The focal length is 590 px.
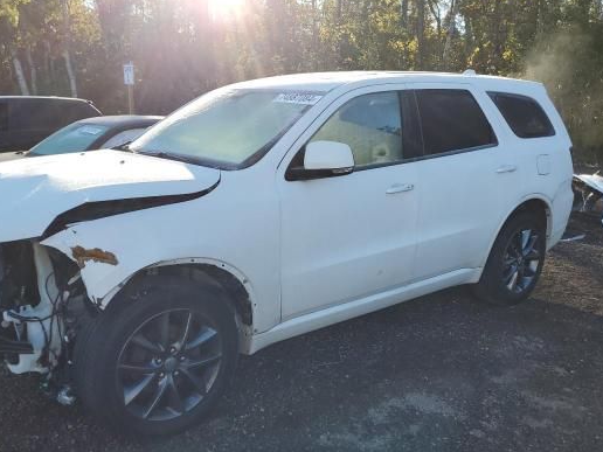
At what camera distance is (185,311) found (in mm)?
2863

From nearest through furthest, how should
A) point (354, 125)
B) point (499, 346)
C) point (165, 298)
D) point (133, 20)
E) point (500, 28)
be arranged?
point (165, 298)
point (354, 125)
point (499, 346)
point (500, 28)
point (133, 20)

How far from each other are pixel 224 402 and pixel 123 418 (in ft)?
2.38

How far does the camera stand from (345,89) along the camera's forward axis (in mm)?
3560

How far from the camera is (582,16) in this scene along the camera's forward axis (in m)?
13.3

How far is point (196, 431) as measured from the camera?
122 inches

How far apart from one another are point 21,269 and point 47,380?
55 centimetres

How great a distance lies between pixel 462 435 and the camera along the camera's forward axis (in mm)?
3162

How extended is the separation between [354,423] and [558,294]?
116 inches

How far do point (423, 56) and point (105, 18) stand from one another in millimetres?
16264

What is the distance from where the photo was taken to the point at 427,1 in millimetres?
21751

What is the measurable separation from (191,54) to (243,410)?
70.6 feet

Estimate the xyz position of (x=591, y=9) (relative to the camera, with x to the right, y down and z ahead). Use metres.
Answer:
(6.37, -4.74, 13.53)

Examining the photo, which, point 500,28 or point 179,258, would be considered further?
point 500,28

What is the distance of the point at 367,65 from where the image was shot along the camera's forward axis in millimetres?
16098

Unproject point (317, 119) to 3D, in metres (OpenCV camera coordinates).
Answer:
(0.09, -0.60, 3.37)

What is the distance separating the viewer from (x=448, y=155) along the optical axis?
13.3 ft

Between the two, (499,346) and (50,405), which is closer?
(50,405)

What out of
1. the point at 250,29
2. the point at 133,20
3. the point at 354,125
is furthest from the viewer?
the point at 133,20

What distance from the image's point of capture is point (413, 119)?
3.92 m

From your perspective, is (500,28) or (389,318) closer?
(389,318)

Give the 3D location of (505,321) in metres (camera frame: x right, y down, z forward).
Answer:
(1.58, 0.75, 4.67)

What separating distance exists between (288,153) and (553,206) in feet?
8.77
